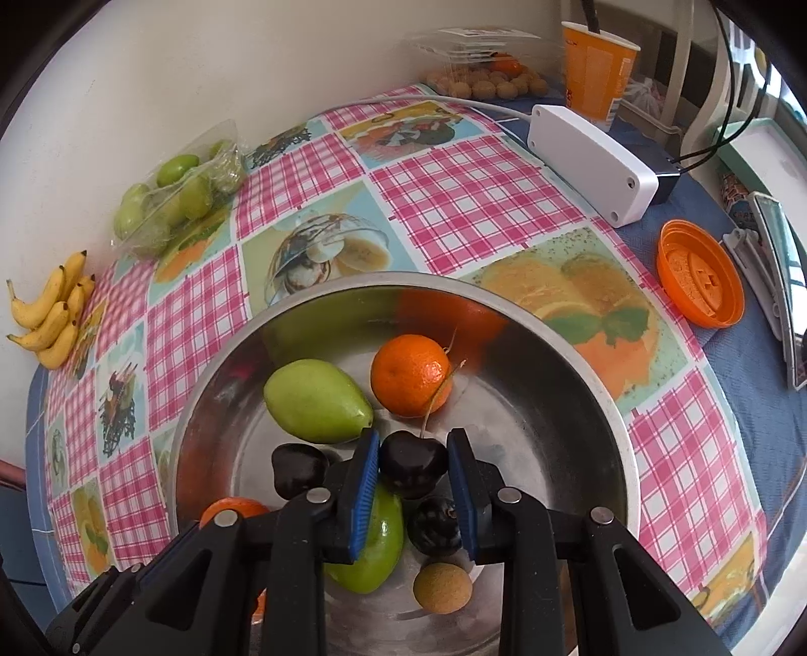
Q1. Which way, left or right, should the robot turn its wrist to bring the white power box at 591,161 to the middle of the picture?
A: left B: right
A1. B

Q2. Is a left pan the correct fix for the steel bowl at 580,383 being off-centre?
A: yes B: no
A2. B

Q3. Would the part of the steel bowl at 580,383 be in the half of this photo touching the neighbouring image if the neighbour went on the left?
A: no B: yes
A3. A

